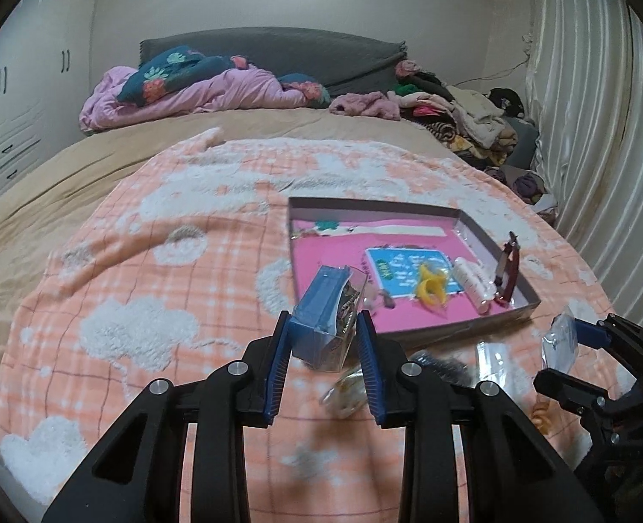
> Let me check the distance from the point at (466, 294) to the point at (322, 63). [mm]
1978
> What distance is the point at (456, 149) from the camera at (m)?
1.467
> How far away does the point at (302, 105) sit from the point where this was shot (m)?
1.306
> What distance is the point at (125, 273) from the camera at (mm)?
258
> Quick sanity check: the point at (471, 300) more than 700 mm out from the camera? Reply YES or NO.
NO.
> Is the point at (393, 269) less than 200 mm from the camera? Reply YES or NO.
NO.
